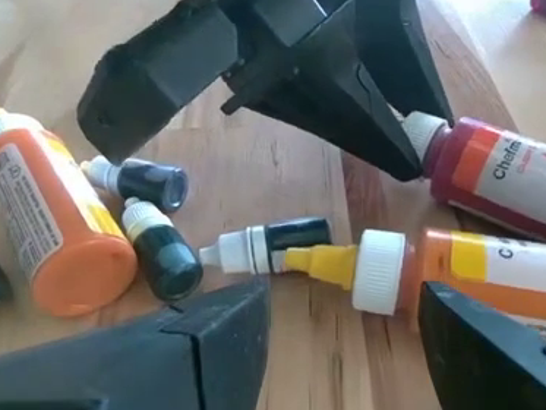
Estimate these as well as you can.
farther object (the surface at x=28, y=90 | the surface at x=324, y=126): surface at x=28, y=90
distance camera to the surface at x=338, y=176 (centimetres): 21.3
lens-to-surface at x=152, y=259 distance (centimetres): 17.1
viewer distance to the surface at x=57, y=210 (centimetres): 16.5
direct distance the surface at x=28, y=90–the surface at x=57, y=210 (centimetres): 14.8
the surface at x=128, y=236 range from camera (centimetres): 18.4
